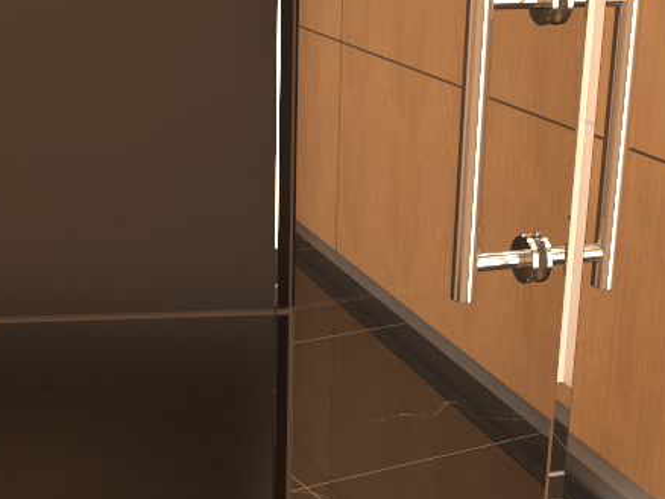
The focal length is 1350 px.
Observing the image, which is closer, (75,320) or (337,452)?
(337,452)

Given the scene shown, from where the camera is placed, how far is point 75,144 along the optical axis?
6.53 ft

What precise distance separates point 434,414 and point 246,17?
0.73 m

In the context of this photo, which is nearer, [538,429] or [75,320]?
[538,429]

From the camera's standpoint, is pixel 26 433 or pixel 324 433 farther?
pixel 26 433

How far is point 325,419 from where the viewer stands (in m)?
1.91

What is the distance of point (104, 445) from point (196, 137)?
52cm

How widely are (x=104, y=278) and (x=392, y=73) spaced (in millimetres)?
677

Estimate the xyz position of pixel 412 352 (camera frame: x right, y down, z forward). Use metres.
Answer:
(0.09, 0.12, 1.59)

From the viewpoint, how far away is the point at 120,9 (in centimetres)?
195

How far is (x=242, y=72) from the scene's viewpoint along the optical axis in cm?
200

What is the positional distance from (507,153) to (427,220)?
0.70 feet

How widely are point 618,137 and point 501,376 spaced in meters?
0.27

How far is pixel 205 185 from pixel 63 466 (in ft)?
1.68

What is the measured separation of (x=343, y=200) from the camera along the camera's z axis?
1.77 metres

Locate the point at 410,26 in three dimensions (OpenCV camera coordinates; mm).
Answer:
(87, -249, 1525)

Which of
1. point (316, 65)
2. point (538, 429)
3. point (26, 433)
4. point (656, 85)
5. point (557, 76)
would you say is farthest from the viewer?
point (656, 85)

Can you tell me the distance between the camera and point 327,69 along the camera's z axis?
5.89ft

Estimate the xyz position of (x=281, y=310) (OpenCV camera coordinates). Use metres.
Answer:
(-0.08, 0.09, 2.07)

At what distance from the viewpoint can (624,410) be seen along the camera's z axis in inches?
136

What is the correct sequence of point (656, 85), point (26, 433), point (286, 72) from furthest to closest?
1. point (656, 85)
2. point (26, 433)
3. point (286, 72)

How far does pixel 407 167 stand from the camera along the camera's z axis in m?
1.56

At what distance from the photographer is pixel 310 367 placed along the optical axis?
196 cm
